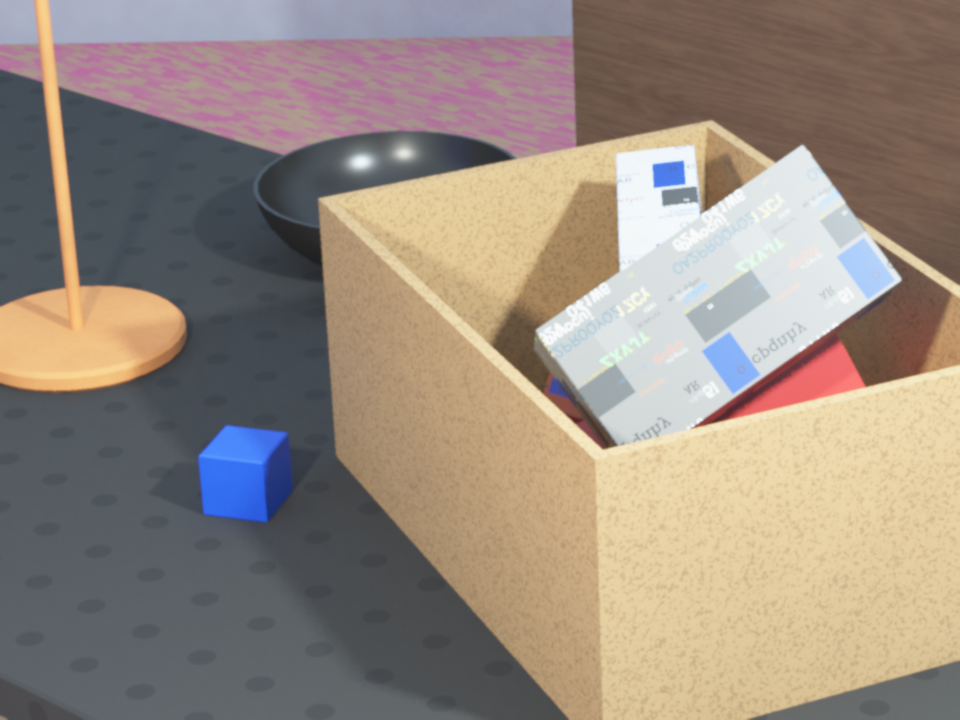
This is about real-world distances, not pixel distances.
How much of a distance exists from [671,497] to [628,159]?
1.154ft

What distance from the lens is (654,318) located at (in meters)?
1.555

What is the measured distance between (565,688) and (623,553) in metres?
0.109

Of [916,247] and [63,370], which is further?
[916,247]

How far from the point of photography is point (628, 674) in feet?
4.927

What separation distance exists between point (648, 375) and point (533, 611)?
0.138 m

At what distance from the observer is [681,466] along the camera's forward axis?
1466 mm

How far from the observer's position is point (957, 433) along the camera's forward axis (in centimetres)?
152.8

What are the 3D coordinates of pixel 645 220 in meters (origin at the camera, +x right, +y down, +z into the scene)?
(0.094, -0.079, 1.706)

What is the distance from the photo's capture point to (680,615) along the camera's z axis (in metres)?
1.501

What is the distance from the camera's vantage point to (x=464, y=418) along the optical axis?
1.605 meters

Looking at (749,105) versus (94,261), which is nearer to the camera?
(94,261)

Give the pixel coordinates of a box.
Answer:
[717,307]

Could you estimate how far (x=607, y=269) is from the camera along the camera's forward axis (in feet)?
6.079

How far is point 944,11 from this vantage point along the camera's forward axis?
8.289 feet

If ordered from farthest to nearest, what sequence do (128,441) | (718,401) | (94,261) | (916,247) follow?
(916,247) → (94,261) → (128,441) → (718,401)

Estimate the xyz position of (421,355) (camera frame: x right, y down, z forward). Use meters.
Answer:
(-0.032, -0.002, 1.648)

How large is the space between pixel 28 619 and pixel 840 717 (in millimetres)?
457
